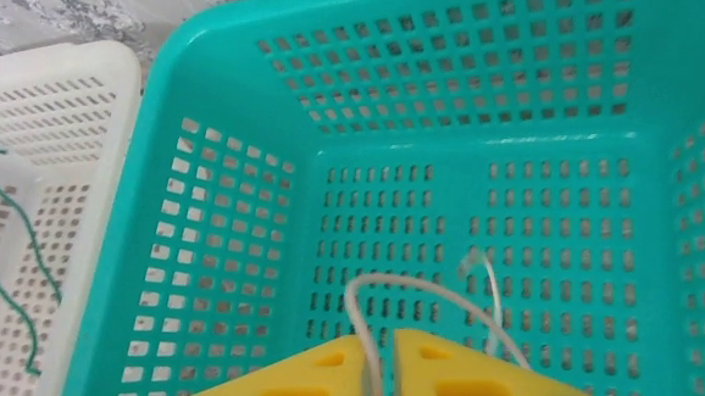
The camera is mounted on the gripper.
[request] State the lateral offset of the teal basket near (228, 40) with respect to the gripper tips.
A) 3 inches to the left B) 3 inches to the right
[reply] A
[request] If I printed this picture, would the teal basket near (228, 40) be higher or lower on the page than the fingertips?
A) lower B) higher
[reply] B
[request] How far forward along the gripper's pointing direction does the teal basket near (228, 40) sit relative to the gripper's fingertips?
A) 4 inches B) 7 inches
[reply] B
